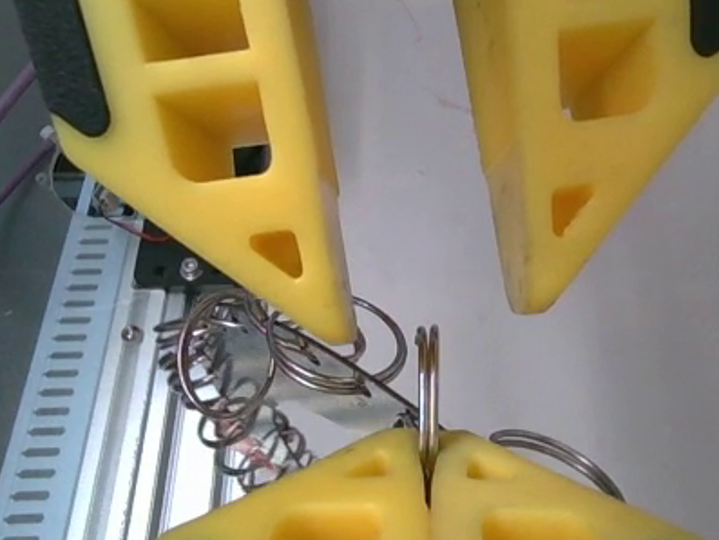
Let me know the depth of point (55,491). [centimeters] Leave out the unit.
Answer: 38.6
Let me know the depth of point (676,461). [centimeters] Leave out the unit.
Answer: 38.2
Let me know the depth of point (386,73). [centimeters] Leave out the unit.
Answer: 53.6
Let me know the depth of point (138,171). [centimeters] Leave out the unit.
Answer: 7.5
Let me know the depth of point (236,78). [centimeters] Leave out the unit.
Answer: 7.2
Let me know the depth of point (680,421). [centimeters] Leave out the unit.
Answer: 39.4
